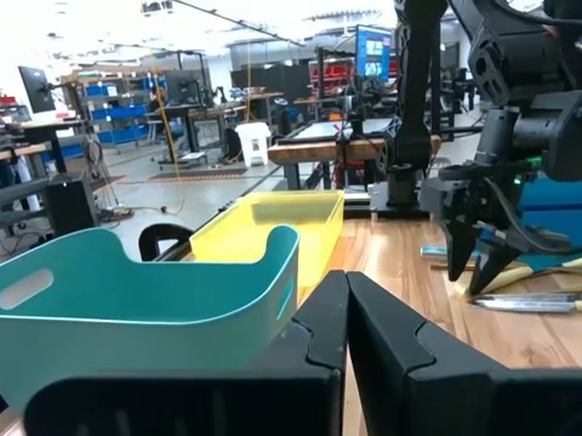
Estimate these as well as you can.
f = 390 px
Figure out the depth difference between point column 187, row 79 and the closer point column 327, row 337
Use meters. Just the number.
5.37
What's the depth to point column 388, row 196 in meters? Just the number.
0.76
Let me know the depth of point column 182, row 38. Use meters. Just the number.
5.29
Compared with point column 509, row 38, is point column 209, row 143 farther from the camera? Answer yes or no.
Yes.
